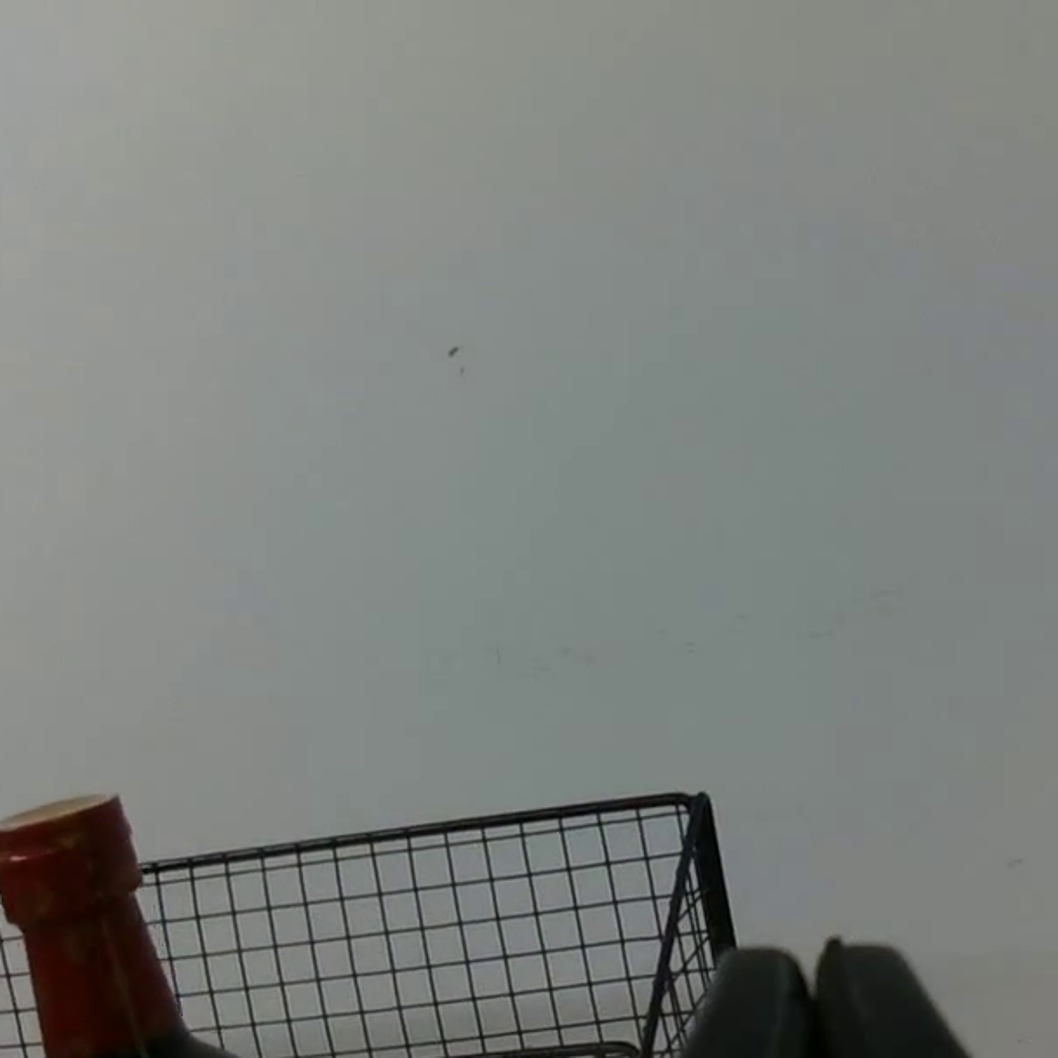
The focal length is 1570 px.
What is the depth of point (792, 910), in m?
0.643
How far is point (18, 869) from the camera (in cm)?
38.7
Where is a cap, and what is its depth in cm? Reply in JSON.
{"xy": [65, 858], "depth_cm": 38.7}
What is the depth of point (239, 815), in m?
0.683
